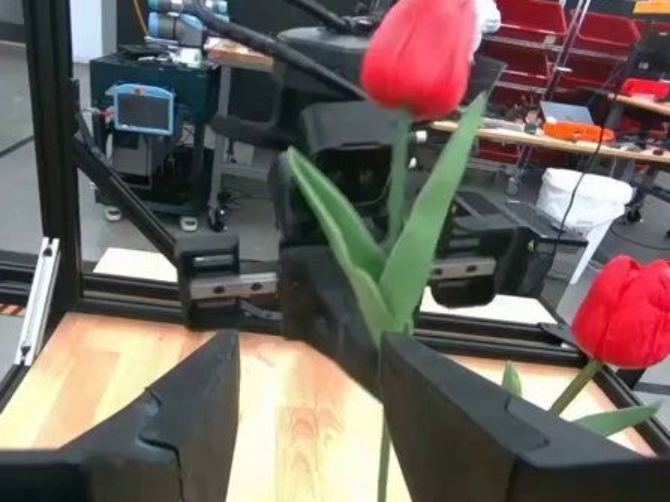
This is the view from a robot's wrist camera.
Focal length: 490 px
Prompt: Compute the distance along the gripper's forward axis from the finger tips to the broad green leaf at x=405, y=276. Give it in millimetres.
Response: About 71 mm

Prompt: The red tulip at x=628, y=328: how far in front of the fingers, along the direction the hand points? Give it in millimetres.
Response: About 72 mm

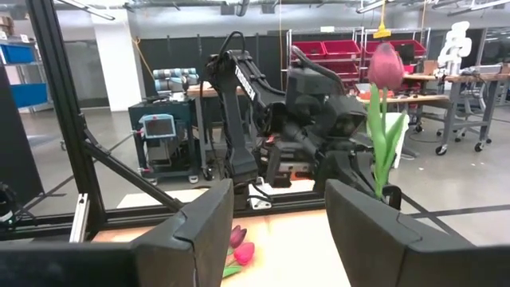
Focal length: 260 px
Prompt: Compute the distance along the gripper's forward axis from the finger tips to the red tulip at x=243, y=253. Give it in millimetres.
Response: About 304 mm

